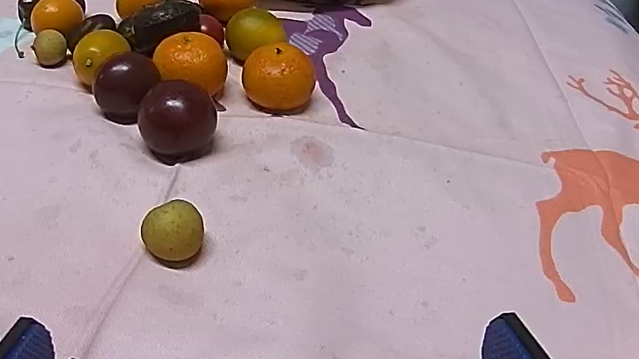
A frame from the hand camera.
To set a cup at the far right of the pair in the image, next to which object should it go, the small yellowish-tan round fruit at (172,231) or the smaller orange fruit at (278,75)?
the smaller orange fruit
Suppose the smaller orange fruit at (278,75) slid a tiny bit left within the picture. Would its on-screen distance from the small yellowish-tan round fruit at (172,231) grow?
no
